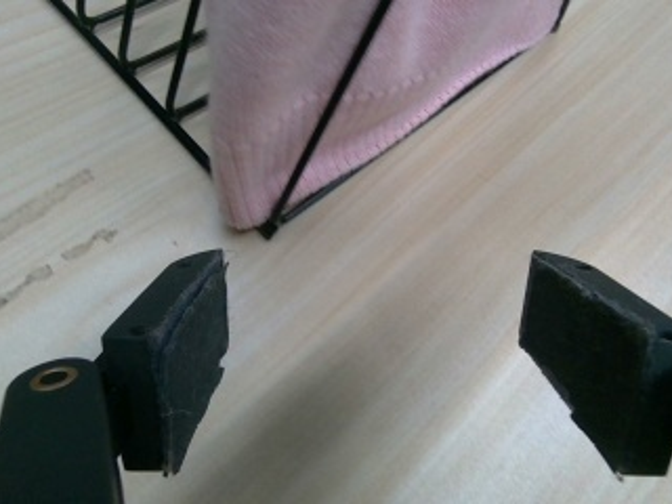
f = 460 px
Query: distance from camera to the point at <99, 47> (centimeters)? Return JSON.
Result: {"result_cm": 19.3}
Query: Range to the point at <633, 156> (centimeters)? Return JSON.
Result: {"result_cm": 20.6}
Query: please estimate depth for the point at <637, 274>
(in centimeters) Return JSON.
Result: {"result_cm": 18.0}
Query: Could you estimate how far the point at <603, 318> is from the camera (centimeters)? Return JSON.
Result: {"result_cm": 7.6}
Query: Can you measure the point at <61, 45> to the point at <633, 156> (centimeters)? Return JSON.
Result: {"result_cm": 25.8}
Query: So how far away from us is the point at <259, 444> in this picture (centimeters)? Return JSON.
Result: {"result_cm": 13.9}
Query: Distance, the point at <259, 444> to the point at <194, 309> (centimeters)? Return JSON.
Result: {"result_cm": 7.5}
